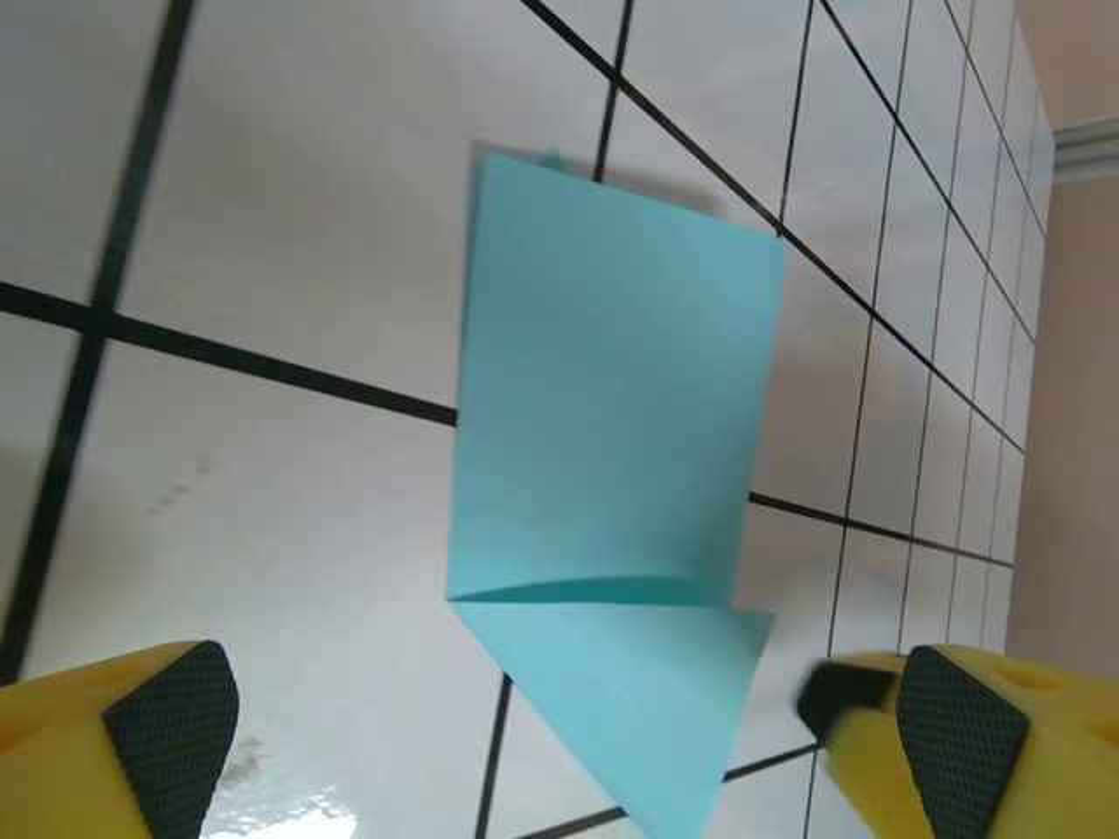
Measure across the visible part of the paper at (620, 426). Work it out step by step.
Physical size ≈ 16.3 cm
Edge pixels: (599, 780), (634, 196)
Size in the image = √((634 - 599)² + (780 - 196)²) = 585 px
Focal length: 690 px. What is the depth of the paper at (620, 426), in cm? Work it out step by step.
Depth = focal length × physical size / size in the image = 690 × 16.3 / 585 = 19.2 cm
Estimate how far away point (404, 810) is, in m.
0.147
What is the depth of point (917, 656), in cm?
9.0
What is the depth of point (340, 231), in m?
0.130
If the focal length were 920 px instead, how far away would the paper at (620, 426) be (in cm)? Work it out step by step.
Depth = focal length × physical size / size in the image = 920 × 16.3 / 585 = 25.6 cm
